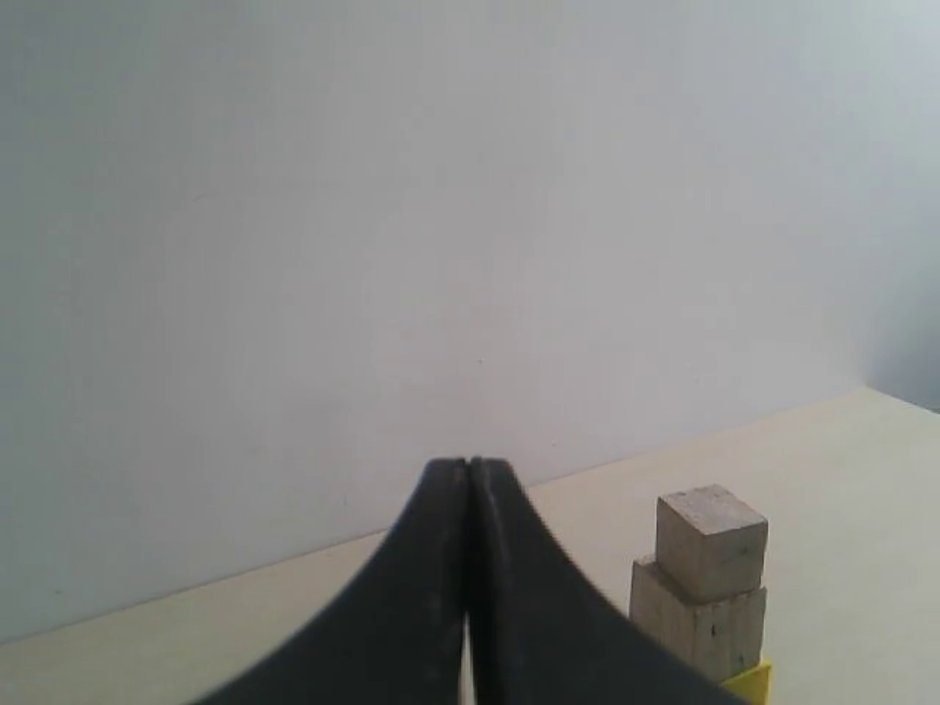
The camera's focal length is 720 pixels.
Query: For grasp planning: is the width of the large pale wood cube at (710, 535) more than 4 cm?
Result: yes
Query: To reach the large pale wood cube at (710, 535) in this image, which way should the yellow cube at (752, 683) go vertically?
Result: up
